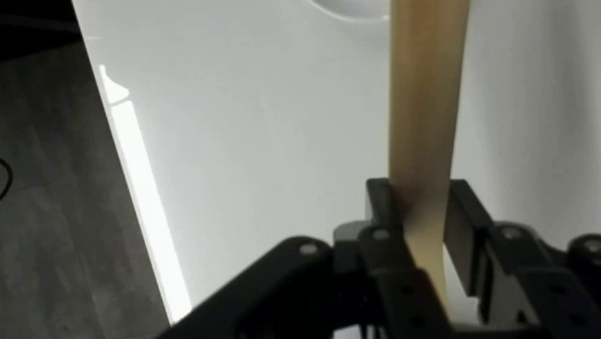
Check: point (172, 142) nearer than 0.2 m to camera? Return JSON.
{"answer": false}
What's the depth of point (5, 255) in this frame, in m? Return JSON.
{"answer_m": 1.346}
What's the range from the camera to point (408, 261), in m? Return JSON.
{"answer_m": 0.114}
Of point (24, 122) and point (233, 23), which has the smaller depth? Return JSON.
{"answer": "point (233, 23)"}
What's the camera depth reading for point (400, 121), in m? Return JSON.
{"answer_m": 0.141}
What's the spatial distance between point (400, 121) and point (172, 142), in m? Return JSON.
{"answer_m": 0.248}
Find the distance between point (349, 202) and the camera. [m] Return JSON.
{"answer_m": 0.351}
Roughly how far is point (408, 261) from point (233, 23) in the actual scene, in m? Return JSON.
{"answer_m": 0.258}
